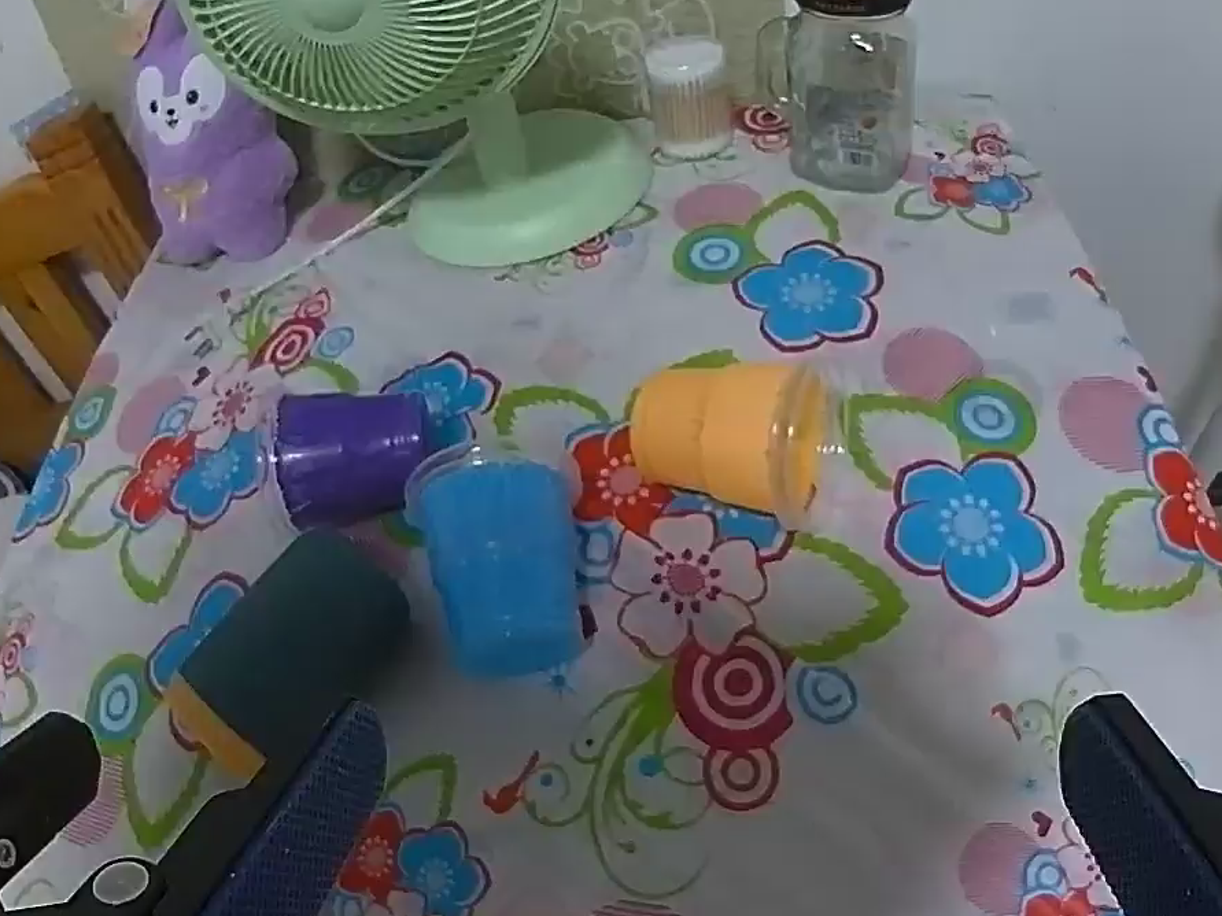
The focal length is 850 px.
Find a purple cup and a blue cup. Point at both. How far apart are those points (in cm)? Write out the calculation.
Purple cup: pixel (342, 451), depth ≈ 36.3 cm
Blue cup: pixel (494, 513), depth ≈ 32.2 cm
Difference across the image ≈ 9.0 cm
Depth difference = 36.3 − 32.2 = 4.1 cm
Total distance = √(difference across the image² + depth difference²) = √(9.0² + 4.1²) = 9.9 cm
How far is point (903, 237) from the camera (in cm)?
49.9
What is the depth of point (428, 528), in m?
0.321
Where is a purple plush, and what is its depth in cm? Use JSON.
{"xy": [220, 167], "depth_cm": 50.5}
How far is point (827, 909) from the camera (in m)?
0.275
